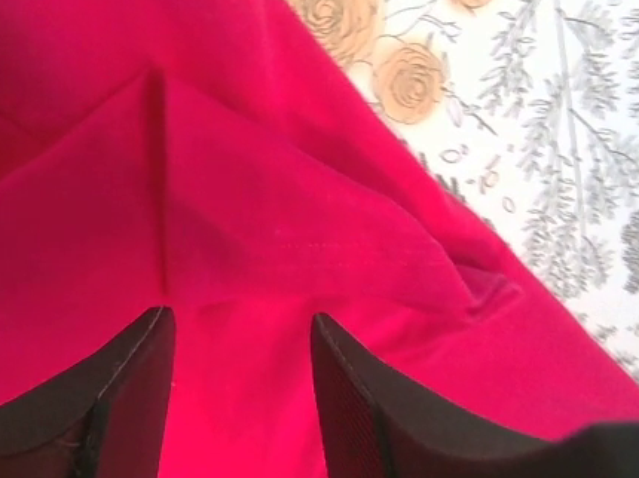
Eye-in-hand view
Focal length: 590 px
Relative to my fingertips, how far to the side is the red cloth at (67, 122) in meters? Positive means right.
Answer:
-0.047
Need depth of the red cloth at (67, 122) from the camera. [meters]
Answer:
0.160
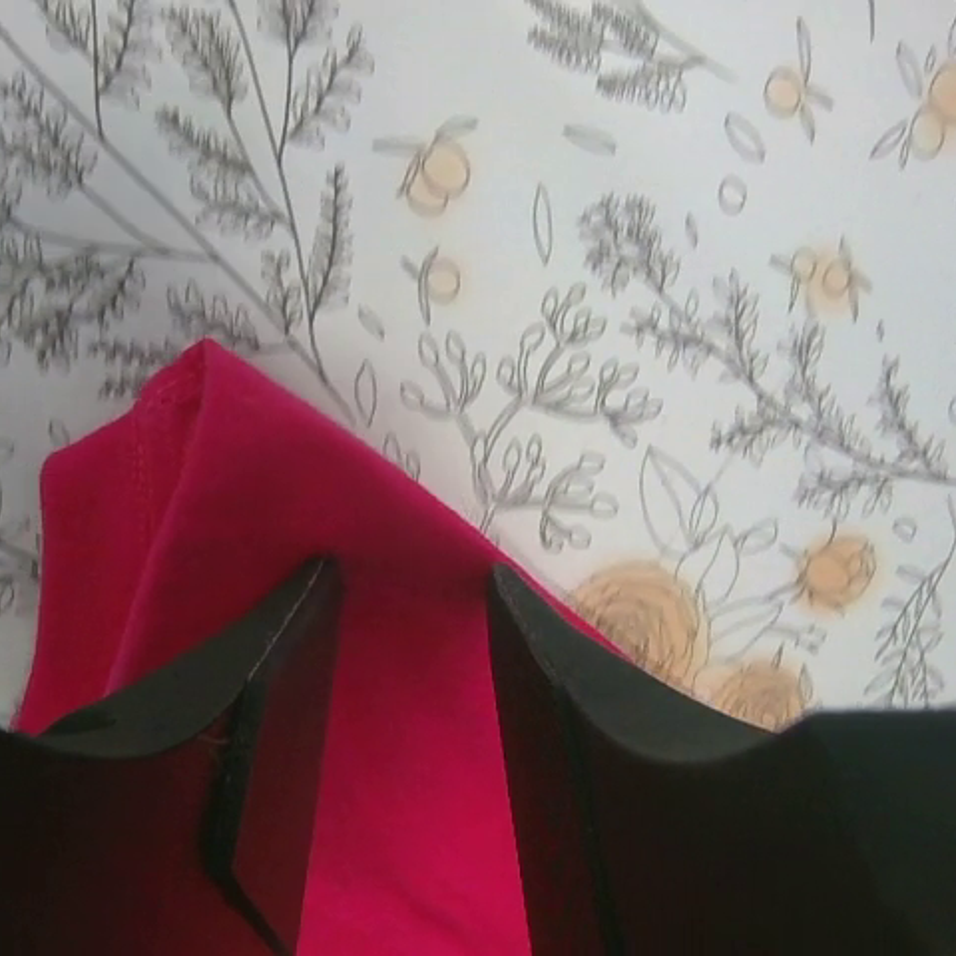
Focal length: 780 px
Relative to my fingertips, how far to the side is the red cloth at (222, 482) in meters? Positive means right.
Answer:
-0.031
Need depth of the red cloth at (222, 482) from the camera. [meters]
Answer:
0.133
